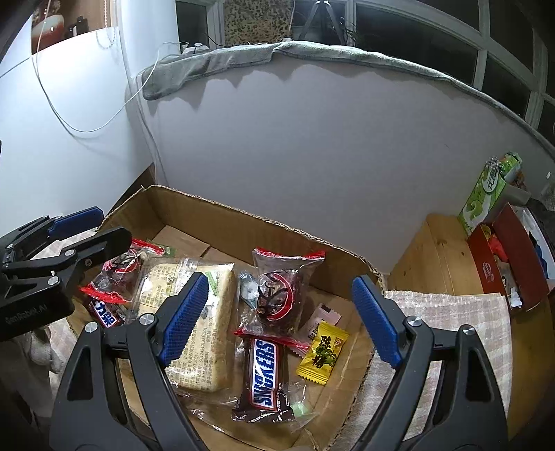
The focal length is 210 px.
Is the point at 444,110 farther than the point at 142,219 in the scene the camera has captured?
Yes

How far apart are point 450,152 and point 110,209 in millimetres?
997

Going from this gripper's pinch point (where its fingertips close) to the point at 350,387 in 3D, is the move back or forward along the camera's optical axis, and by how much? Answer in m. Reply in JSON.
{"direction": "back", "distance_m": 0.039}

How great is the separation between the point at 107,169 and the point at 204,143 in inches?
12.10

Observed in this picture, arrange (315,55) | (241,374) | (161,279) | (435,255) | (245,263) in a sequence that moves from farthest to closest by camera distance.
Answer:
(435,255) > (315,55) > (245,263) > (161,279) > (241,374)

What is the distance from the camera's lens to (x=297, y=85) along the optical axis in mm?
423

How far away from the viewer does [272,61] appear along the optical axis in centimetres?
39.1

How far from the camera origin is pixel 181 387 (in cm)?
10.3

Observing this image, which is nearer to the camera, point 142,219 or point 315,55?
point 142,219

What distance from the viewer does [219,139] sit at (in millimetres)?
561

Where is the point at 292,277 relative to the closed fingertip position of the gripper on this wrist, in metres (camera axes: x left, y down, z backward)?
(-0.008, 0.002, -0.011)

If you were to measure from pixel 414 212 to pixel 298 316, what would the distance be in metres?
0.648

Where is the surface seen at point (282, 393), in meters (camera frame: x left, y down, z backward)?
(-0.003, 0.121, -0.112)

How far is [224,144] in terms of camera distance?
57.0cm

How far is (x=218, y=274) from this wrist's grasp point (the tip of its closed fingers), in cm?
6.0

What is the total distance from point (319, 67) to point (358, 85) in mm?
98

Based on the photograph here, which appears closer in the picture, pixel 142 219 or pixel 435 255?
pixel 142 219

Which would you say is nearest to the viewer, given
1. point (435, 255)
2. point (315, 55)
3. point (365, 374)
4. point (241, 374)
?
point (365, 374)

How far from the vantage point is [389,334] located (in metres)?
0.066

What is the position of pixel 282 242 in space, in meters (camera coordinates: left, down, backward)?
(-0.003, 0.018, -0.172)

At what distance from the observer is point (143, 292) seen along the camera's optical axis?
148 mm

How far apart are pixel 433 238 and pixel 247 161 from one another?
622mm

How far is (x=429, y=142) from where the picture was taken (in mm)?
435

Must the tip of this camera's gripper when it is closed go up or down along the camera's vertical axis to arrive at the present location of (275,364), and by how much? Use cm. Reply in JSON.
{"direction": "down", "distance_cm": 6.5}

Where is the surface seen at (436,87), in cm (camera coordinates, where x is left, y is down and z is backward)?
(-37.7, -31.5, -33.2)

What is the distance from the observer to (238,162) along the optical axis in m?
0.606

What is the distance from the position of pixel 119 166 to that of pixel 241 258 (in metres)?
0.564
